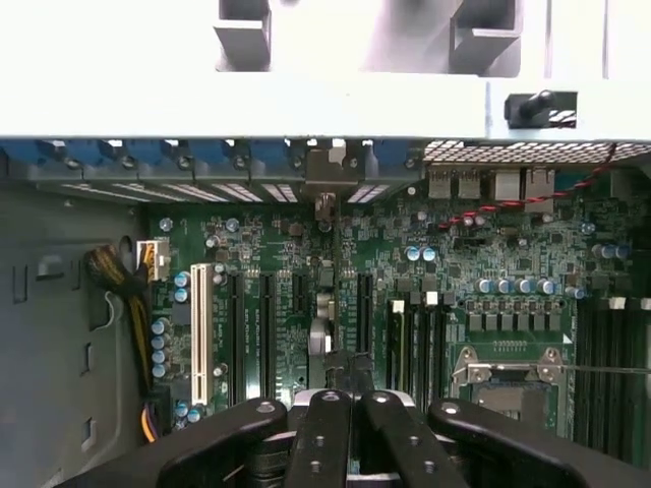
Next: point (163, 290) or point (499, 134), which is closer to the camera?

Point (499, 134)

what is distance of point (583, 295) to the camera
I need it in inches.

9.9 inches

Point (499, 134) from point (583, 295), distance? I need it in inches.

7.7 inches

